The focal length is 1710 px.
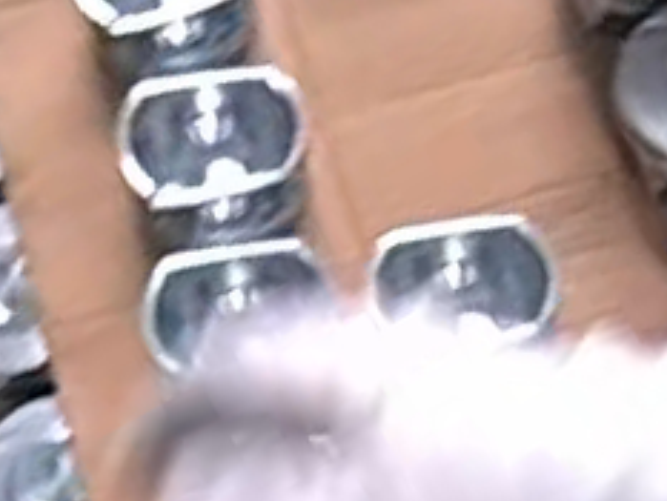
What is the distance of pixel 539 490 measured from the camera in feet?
1.277

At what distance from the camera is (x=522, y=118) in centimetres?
75.5

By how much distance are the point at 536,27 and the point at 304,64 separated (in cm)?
10.8

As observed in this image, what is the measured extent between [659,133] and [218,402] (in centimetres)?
32.3

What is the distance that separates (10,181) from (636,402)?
0.414 m

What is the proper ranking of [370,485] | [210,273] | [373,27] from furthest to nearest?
[373,27] > [210,273] > [370,485]

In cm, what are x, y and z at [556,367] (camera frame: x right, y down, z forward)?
(5.5, 2.9, 41.6)

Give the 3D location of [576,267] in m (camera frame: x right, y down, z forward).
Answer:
(0.104, 0.007, 0.729)

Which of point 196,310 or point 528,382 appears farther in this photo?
point 196,310

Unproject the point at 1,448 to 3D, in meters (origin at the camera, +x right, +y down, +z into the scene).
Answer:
(-0.140, 0.083, 0.722)

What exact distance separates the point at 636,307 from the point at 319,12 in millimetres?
194

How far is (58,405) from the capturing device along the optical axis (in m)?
0.721

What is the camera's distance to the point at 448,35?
2.537ft

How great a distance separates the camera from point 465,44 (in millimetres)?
771

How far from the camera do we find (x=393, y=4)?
778mm

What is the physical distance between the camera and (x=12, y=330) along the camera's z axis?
2.401ft

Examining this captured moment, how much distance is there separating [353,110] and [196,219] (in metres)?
0.089

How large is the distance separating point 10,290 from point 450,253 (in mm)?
190

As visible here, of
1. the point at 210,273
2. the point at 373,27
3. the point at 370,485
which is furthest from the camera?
the point at 373,27

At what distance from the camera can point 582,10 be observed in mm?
761

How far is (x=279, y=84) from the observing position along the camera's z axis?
0.711m

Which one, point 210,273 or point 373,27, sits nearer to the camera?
point 210,273
